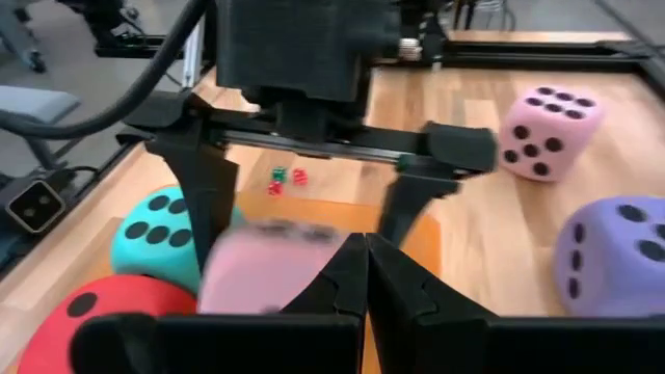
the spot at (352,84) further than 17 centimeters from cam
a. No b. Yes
a
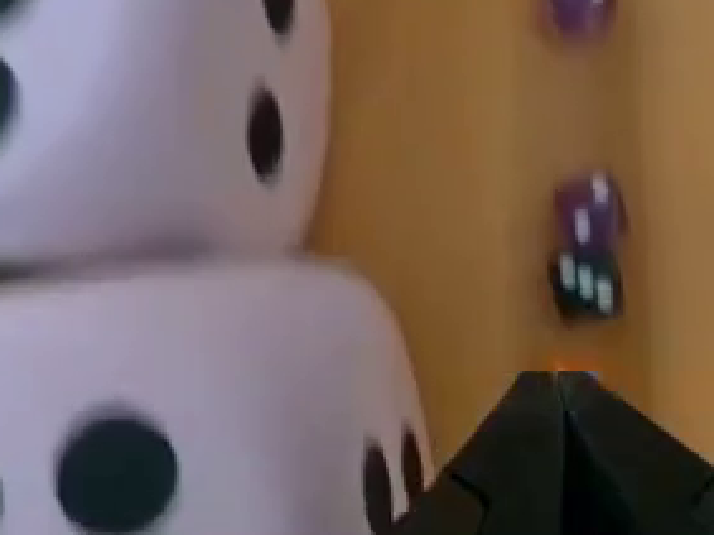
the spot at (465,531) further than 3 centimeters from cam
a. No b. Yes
b
